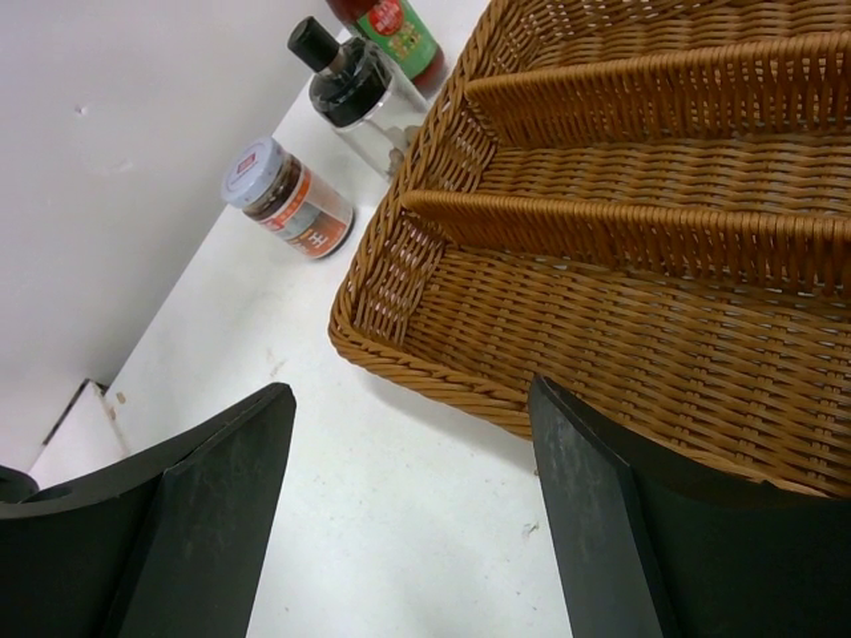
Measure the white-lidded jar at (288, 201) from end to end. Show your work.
Real span ~ 10.4 cm
Edges: (237, 159), (339, 244)
Span in pixels = sqrt((339 - 237)**2 + (244 - 159)**2) = 133 px
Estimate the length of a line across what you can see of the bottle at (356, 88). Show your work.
Real span ~ 5.6 cm
Edges: (327, 118), (387, 58)
Span in pixels = sqrt((387 - 327)**2 + (118 - 58)**2) = 85 px
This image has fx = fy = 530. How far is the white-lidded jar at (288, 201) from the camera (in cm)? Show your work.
Distance from the camera = focal length * real span / span in pixels = 530 * 10.4 / 133 = 41.4 cm
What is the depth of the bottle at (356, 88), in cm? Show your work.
Distance from the camera = focal length * real span / span in pixels = 530 * 5.6 / 85 = 34.9 cm
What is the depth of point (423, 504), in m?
0.29
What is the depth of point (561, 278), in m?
0.29
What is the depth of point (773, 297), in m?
0.23
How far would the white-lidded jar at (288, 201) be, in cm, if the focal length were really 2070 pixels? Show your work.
Distance from the camera = focal length * real span / span in pixels = 2070 * 10.4 / 133 = 161.9 cm
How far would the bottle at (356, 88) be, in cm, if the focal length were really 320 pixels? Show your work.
Distance from the camera = focal length * real span / span in pixels = 320 * 5.6 / 85 = 21.1 cm
